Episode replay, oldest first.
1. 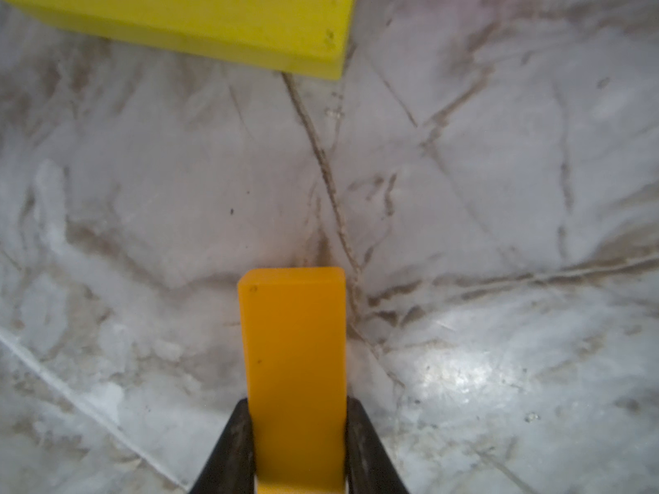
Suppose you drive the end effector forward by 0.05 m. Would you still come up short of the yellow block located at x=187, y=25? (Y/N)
N
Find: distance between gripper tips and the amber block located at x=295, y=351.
0.034 m in a straight line.
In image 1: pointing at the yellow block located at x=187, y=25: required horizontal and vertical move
The offset is 0.028 m left and 0.105 m up.
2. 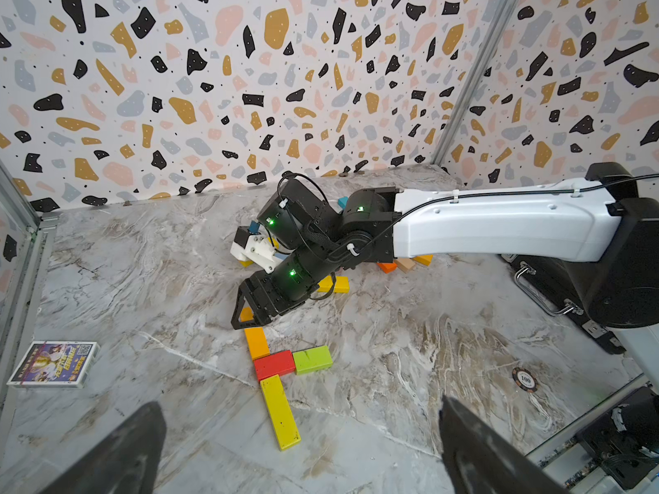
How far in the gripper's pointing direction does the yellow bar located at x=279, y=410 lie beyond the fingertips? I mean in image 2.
0.194 m from the fingertips.
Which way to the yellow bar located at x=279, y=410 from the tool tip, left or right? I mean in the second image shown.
Left, as far as I can tell.
